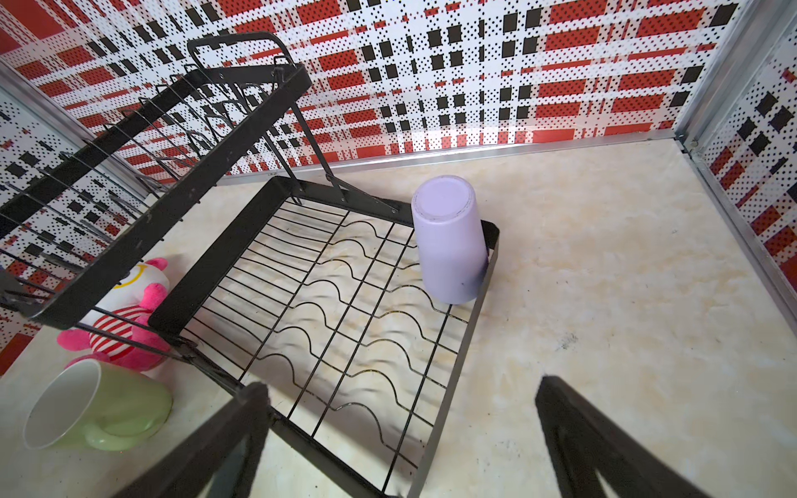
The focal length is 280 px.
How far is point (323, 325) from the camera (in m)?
0.382
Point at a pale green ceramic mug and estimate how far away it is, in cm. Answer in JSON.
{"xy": [103, 407], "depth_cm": 30.4}
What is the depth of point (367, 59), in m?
0.471
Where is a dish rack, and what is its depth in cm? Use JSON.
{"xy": [303, 308], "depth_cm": 40.5}
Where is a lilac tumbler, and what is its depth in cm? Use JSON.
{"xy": [449, 235], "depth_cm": 26.6}
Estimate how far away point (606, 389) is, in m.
0.285
